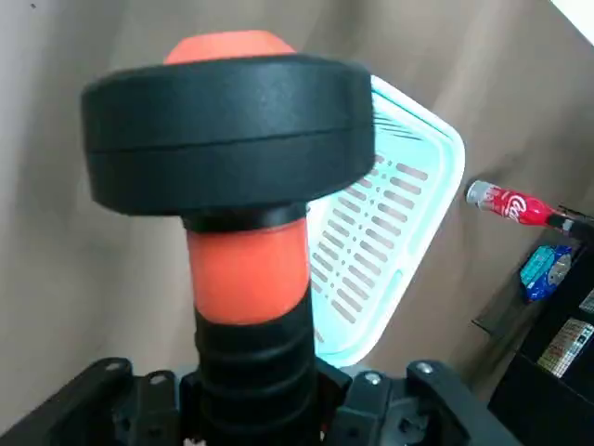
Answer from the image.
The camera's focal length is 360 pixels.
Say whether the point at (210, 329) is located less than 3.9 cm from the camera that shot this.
Nope
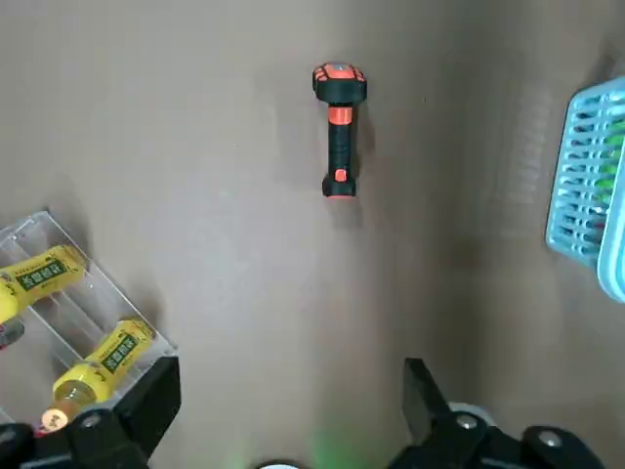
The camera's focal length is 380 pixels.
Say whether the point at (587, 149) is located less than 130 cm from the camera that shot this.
Yep
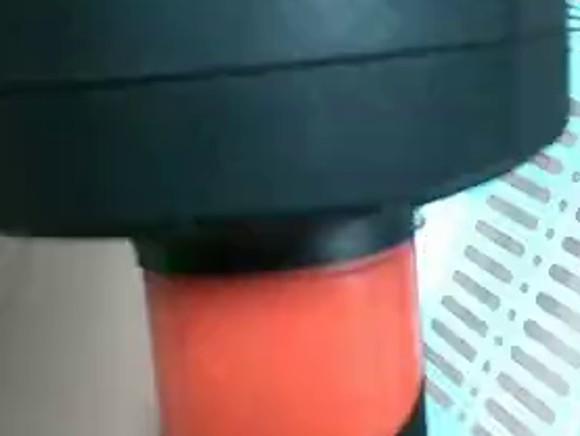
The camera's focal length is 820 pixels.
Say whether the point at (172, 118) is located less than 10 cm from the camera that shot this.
Yep
